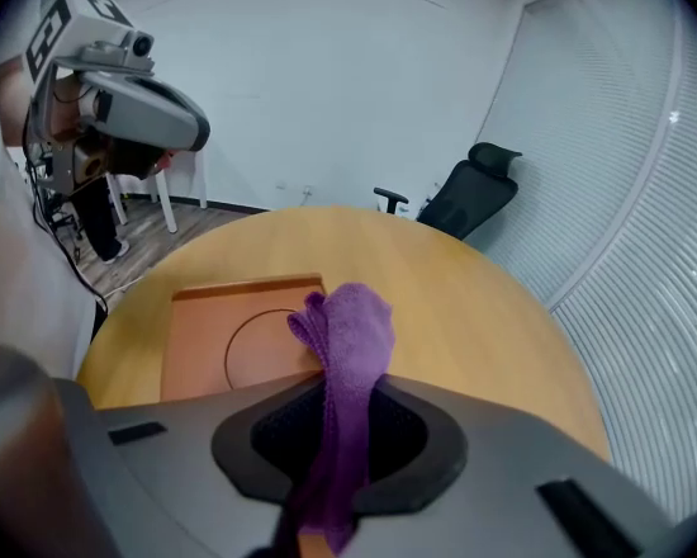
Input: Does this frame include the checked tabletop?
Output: No.
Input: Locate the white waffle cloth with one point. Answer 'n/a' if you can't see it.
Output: n/a
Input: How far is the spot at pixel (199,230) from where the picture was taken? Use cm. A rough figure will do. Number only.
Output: 151
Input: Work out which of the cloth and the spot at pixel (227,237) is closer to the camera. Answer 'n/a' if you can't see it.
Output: cloth
